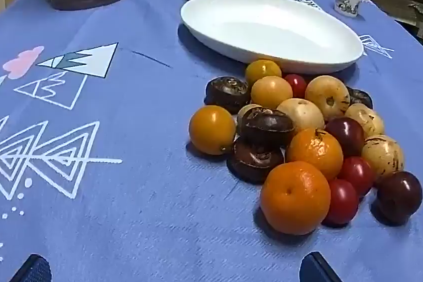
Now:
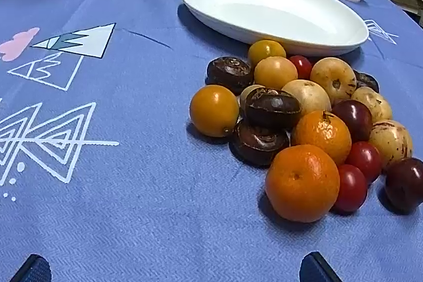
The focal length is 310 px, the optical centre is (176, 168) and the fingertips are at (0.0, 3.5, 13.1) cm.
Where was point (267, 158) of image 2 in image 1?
[262, 174]
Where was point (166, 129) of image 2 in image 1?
[166, 148]
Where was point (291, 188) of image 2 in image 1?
[284, 203]
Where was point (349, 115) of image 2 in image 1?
[342, 132]
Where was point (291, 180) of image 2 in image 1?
[283, 195]
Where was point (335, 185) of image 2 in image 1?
[326, 199]
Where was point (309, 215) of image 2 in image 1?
[302, 228]
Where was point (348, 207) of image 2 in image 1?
[340, 220]
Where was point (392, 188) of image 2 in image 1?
[383, 200]
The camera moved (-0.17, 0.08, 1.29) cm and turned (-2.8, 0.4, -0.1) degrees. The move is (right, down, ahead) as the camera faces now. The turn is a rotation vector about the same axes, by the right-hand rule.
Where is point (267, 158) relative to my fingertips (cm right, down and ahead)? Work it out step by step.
In image 1: (262, 174)
Lens distortion: small
Without the rotation = (262, 174) rotated by (2.8, -0.4, 0.1) degrees = (260, 159)
Shift in x = 260 - 267 = -7 px, too small to triangulate
Depth by eye: about 21.0 cm
Right of the camera: about 6.3 cm
Down from the camera: about -0.8 cm
From the fingertips = (right, down, depth) - fingertips = (6.3, -0.8, 21.0) - (0.0, 3.5, 13.1) = (6.3, -4.3, 7.9) cm
Between the fingers? no
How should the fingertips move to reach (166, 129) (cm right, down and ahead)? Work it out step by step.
In image 1: (166, 148)
Lens distortion: small
Without the rotation = (166, 148) rotated by (2.8, -0.4, 0.1) degrees = (164, 133)
Shift in y = 133 - 129 = 4 px, too small to triangulate
Depth by eye: about 24.1 cm
Right of the camera = (x - centre x) * depth / focal length = (166 - 176) * 24.1 / 310 = -0.8 cm
Down from the camera = (y - centre y) * depth / focal length = (129 - 168) * 24.1 / 310 = -3.0 cm
From the fingertips = (right, down, depth) - fingertips = (-0.8, -3.0, 24.1) - (0.0, 3.5, 13.1) = (-0.8, -6.5, 11.0) cm
Between the fingers? no
